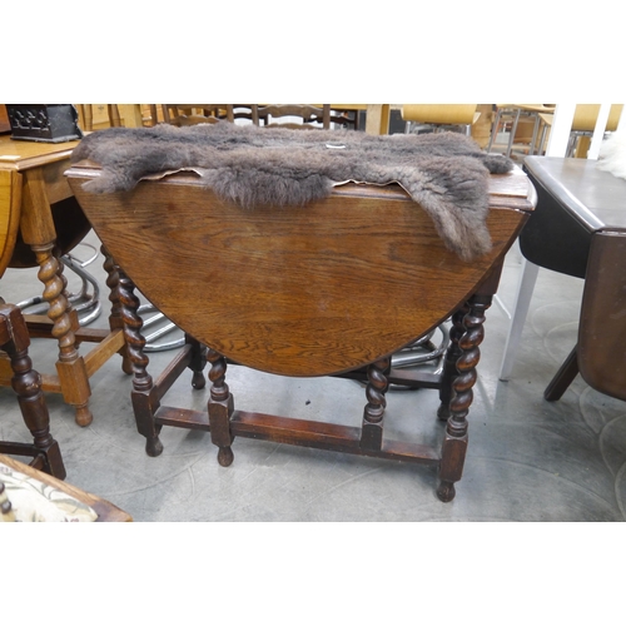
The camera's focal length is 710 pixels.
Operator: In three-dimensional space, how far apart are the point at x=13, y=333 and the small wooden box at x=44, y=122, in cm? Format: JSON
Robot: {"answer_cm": 70}
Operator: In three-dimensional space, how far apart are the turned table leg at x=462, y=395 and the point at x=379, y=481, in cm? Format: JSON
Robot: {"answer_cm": 36}
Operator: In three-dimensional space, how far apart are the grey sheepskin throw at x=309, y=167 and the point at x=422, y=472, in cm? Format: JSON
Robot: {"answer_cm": 92}
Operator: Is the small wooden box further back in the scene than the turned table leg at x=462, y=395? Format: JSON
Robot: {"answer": true}
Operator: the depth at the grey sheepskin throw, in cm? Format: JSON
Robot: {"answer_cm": 152}
